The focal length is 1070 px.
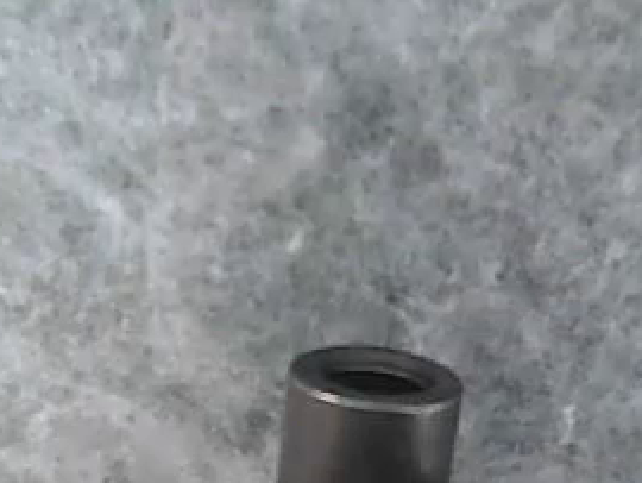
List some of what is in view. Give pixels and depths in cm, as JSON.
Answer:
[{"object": "sleeve", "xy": [367, 458], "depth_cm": 10.7}]

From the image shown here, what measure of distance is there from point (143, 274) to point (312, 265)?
0.02m

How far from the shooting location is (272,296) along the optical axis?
126 millimetres

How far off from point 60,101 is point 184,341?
0.03 metres

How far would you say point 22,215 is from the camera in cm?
12.8

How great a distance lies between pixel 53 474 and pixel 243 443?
2.4 cm

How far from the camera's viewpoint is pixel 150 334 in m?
0.13

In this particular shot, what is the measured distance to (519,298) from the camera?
0.405ft

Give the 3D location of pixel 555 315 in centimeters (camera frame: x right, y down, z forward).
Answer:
(2.7, 0.8, 12.3)

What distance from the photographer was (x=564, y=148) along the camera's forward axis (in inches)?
4.75

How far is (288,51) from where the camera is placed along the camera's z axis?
0.400 ft

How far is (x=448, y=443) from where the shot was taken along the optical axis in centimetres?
11.1

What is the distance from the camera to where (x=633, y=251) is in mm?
121

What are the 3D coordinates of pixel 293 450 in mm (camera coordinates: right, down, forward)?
(-3, 22, 112)
